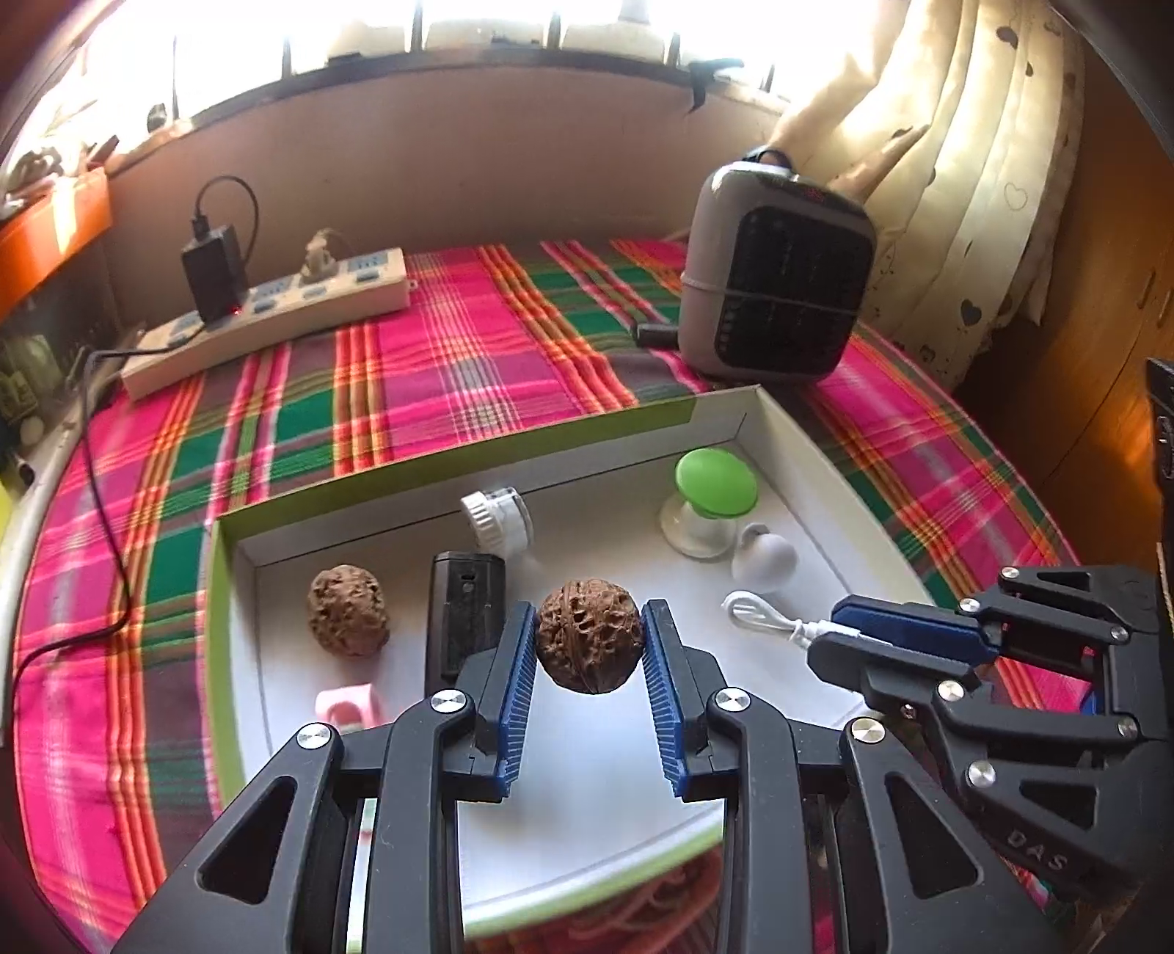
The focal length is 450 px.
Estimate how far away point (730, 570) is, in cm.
17.6
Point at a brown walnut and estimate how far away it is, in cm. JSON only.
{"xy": [588, 643], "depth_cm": 10.5}
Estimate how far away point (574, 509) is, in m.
0.186
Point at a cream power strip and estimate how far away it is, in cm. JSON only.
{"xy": [279, 309], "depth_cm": 24.5}
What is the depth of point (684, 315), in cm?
24.0
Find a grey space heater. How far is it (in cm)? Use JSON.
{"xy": [778, 287], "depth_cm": 21.1}
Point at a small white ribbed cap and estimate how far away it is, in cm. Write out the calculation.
Location: (496, 518)
Edge pixels: (488, 493), (516, 557)
Size in pixels = √((516 − 488)² + (557 − 493)²) = 70 px
Real size ≈ 2.4 cm
Depth = focal length × real size ÷ size in pixels = 450 × 2.4 ÷ 70 = 15.4 cm
